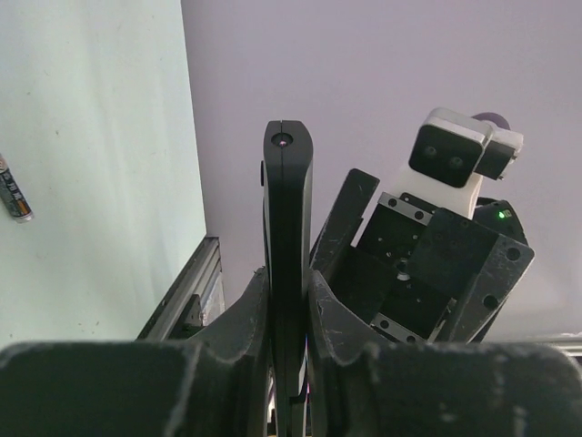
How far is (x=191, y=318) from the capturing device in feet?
1.695

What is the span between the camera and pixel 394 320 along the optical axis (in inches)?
9.67

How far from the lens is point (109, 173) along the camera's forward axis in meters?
0.321

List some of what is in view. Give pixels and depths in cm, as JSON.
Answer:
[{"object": "dark battery", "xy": [14, 189], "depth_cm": 19.8}, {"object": "remote control", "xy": [287, 209], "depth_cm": 9.0}]

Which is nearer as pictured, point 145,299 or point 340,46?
point 145,299

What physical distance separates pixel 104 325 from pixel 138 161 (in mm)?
174

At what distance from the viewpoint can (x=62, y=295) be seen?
250mm

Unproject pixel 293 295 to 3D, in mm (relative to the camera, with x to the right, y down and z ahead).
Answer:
(0, 21, 103)

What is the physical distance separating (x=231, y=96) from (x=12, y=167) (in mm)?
498

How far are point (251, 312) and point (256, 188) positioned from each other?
63.5 cm

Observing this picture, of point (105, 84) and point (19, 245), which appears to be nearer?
point (19, 245)

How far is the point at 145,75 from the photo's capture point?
0.408 metres

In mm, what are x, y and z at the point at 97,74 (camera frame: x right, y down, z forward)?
(-171, -128, 305)

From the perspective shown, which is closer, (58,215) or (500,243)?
(500,243)

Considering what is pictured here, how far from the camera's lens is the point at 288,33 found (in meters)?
0.627

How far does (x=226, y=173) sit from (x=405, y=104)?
368mm

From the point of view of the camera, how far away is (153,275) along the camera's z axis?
1.365 ft

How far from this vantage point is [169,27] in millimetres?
497
